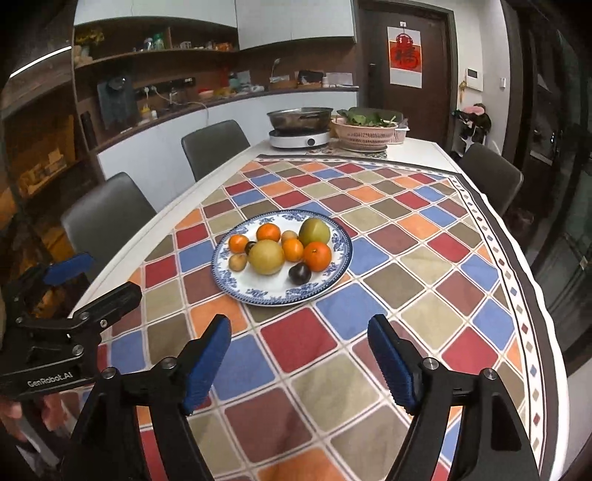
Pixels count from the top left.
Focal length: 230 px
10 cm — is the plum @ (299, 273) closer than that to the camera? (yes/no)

no

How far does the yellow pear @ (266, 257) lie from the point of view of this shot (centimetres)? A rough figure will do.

30 cm

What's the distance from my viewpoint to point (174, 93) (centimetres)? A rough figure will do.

116 cm

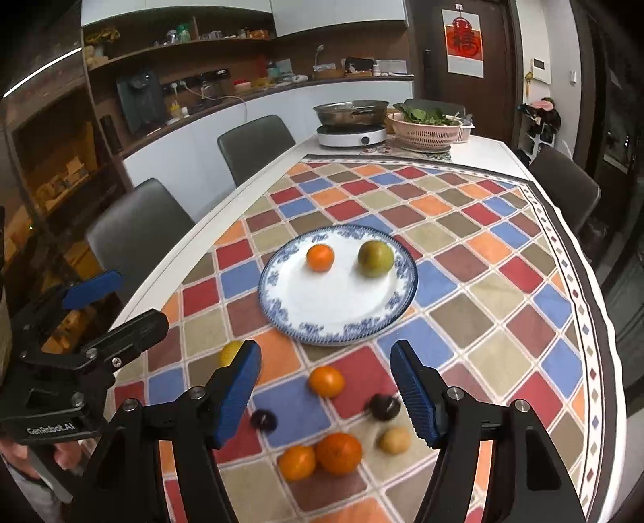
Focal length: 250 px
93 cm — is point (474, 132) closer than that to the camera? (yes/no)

no

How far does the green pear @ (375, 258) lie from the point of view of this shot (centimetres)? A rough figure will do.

31 cm

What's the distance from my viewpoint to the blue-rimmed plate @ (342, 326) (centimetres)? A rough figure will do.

28 cm

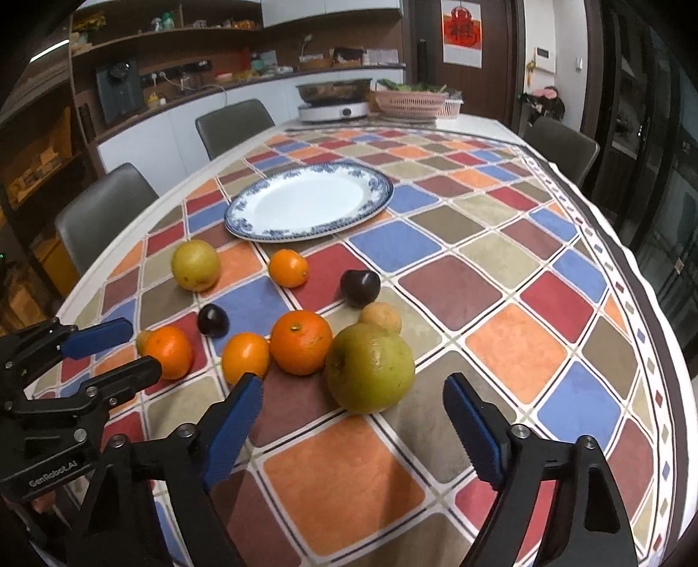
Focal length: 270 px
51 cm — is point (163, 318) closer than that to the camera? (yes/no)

yes

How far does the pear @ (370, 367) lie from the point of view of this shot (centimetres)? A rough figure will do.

12 cm

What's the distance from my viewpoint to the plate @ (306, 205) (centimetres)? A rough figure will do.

32 cm

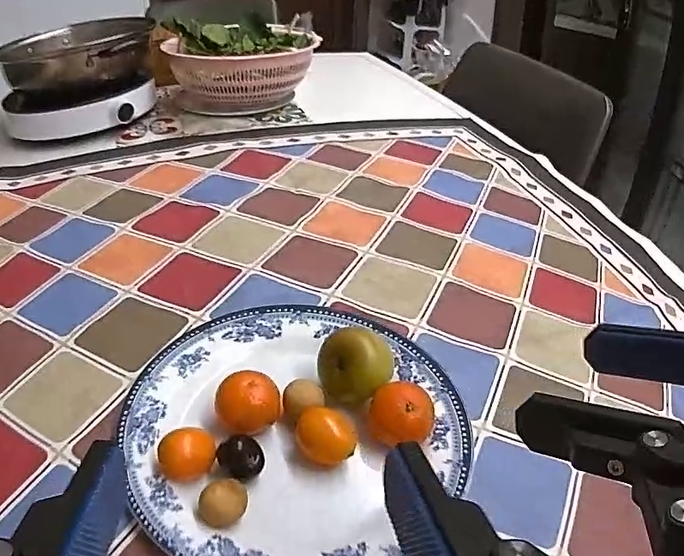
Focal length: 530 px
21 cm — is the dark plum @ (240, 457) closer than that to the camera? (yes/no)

no

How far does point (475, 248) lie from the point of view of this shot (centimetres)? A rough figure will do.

51 cm

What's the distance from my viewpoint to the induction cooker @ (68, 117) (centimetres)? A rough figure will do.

63 cm

